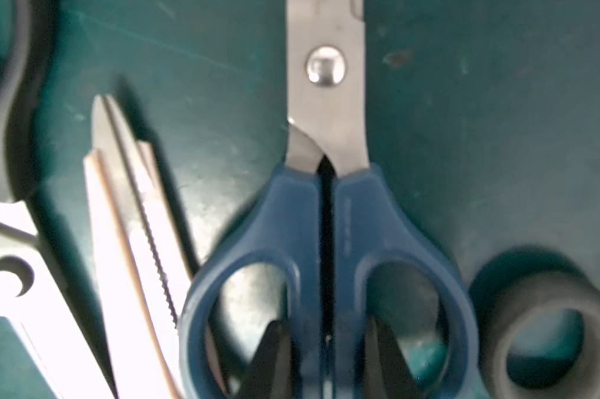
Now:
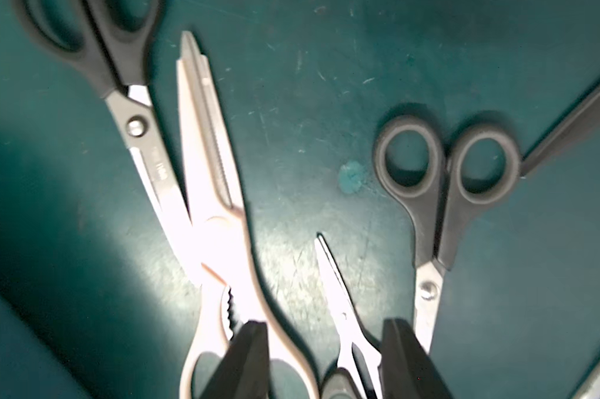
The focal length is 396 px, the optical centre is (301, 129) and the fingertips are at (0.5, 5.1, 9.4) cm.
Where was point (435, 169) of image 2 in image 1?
out of view
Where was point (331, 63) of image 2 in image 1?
[412, 166]
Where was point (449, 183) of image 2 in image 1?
out of view
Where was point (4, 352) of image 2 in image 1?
out of view
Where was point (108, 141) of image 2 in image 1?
out of view
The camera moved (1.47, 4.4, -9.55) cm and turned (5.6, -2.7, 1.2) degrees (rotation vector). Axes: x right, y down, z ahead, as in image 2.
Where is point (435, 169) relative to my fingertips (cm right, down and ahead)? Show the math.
Match in image 1: out of view, so can't triangulate
Estimated depth: about 17.8 cm
Right of the camera = (x - centre x) * depth / focal length = (435 - 301) * 17.8 / 396 = 6.0 cm
Down from the camera = (y - centre y) * depth / focal length = (169 - 129) * 17.8 / 396 = 1.8 cm
From the fingertips = (right, down, depth) - fingertips = (6.0, 1.8, 17.8) - (0.5, 5.1, 9.4) = (5.5, -3.3, 8.4) cm
Between the fingers? no
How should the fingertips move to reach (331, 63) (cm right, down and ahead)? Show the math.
Match in image 1: (412, 166)
Lens distortion: small
With the camera's turn undone = (412, 166) rotated by (-5.6, 2.7, -1.2) degrees = (435, 204)
Disparity in y = 204 - 63 = 141 px
Pixels from centre = 204 - 129 = 75 px
Depth = (focal length * move down - pixels from centre * move ahead) / disparity = (396 * 4.4 - 75 * (-9.55)) / 141 = (1742.4 - (-716.25)) / 141 = 2458.65 / 141 = 17.4 cm
Right of the camera: about 1.3 cm
Down from the camera: about -2.7 cm
From the fingertips = (right, down, depth) - fingertips = (1.3, -2.7, 17.4) - (0.5, 5.1, 9.4) = (0.8, -7.8, 8.0) cm
Between the fingers? no
